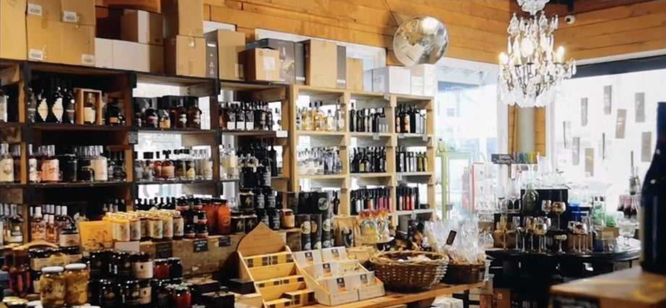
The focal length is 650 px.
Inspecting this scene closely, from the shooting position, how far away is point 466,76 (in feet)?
23.5

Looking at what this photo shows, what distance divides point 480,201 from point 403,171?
2.31 ft

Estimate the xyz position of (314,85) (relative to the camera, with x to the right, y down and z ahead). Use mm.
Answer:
(-139, -524, 4977)

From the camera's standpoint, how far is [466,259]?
329cm

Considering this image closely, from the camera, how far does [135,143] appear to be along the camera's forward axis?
3.95m

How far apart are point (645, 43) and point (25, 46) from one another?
557 centimetres

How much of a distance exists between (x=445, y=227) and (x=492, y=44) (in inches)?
158

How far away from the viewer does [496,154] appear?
21.0ft

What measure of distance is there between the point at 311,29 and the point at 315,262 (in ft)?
9.66

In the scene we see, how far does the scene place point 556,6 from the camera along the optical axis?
712 cm

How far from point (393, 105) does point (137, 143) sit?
236 cm

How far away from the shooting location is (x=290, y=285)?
2902 mm

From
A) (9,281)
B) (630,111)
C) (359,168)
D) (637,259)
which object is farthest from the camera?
(630,111)

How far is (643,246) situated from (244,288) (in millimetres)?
1754

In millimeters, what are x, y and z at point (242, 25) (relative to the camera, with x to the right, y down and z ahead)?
(-700, -994, 5055)

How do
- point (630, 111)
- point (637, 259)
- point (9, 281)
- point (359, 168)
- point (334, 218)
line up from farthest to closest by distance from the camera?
point (630, 111), point (359, 168), point (637, 259), point (334, 218), point (9, 281)

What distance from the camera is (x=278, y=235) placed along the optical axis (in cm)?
313

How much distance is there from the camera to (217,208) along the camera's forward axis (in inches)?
120

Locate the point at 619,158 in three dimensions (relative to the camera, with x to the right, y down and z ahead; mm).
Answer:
(3005, 44, 6848)

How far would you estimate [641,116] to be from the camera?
6688 millimetres

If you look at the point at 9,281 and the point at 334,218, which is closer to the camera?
the point at 9,281

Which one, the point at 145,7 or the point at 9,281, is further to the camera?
the point at 145,7
